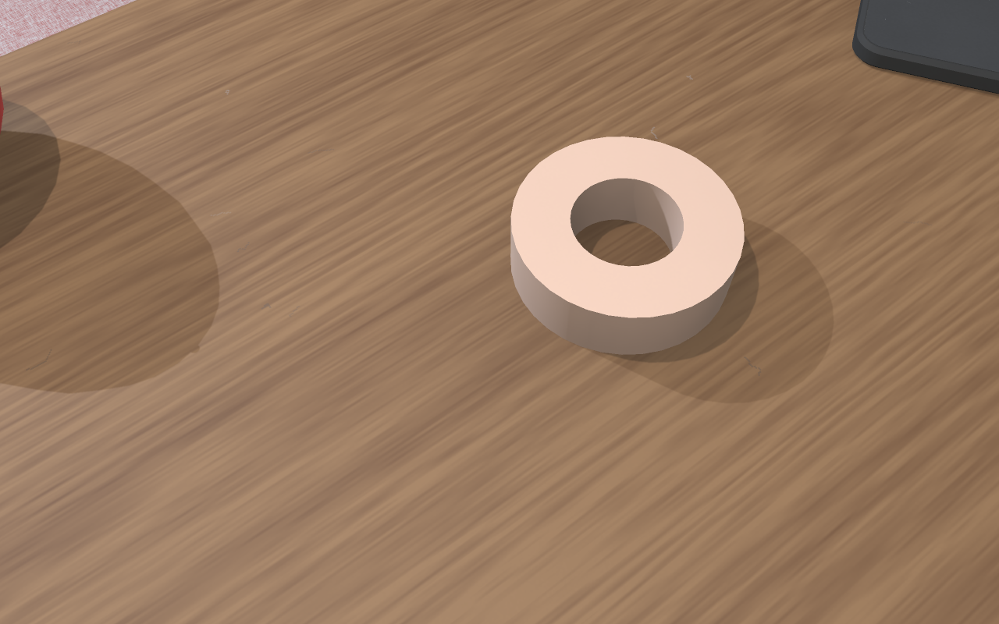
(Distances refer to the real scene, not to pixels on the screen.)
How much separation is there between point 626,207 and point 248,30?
6.27 inches

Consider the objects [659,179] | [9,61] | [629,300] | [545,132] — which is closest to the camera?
[629,300]

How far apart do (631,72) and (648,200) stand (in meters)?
0.07

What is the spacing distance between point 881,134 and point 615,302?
0.415ft

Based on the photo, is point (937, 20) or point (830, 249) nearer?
point (830, 249)

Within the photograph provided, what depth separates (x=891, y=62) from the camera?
1.000ft

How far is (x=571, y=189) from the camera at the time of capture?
25.5 cm

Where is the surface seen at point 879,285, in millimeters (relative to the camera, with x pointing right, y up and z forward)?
(112, 8, 258)

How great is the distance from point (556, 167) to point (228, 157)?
0.11 m

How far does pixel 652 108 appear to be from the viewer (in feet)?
0.98

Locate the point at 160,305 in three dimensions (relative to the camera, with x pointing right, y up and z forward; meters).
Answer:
(-0.099, 0.002, 0.256)

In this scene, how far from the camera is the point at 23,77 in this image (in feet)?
1.01

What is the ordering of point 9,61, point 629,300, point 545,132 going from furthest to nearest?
point 9,61 > point 545,132 > point 629,300

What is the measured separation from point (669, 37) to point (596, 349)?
137mm

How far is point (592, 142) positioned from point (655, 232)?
3.4 cm

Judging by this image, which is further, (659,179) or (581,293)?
(659,179)

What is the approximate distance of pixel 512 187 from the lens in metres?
0.28

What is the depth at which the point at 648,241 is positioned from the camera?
0.27 meters

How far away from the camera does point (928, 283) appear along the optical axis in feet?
0.85

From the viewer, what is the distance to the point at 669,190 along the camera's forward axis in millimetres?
254

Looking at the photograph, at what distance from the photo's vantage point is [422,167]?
28.5cm

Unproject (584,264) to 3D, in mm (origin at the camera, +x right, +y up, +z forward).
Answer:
(23, 13, 240)
